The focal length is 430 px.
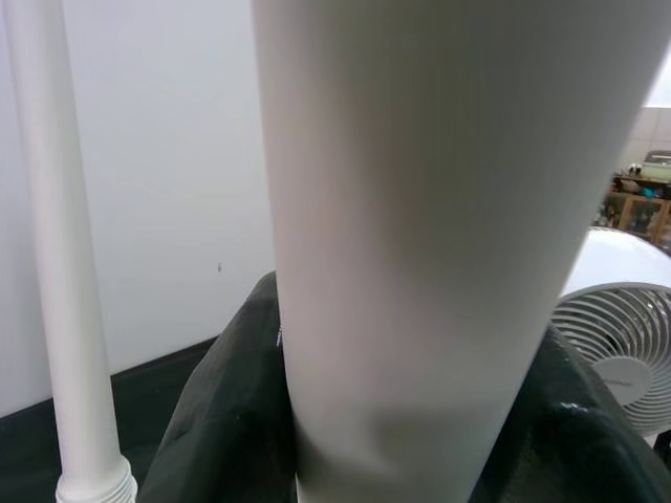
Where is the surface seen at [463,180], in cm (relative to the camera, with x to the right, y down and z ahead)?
(1.5, -0.8, 5.1)

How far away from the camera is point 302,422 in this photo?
0.198 ft

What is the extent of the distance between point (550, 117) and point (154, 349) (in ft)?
1.723

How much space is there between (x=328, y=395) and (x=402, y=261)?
2.0 centimetres

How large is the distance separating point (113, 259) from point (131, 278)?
30mm

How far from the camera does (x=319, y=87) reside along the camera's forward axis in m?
0.049

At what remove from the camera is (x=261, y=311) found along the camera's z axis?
7.1cm

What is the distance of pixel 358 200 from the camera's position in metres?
0.054

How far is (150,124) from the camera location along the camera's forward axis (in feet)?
1.424

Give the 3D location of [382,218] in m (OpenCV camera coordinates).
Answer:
(0.005, -0.004, 0.055)

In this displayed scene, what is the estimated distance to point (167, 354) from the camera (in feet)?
1.681

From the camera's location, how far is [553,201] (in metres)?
0.053

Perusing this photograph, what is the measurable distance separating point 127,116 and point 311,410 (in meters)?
0.437

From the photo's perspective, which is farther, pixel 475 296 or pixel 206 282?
pixel 206 282

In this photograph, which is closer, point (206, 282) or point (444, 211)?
point (444, 211)

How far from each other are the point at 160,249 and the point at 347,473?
465mm

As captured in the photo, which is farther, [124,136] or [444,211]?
[124,136]

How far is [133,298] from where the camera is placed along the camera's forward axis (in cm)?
46.4

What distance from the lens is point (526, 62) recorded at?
4.5 cm

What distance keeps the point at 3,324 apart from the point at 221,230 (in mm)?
239

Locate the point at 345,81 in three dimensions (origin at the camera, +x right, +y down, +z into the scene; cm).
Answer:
(0.1, -1.9, 4.8)
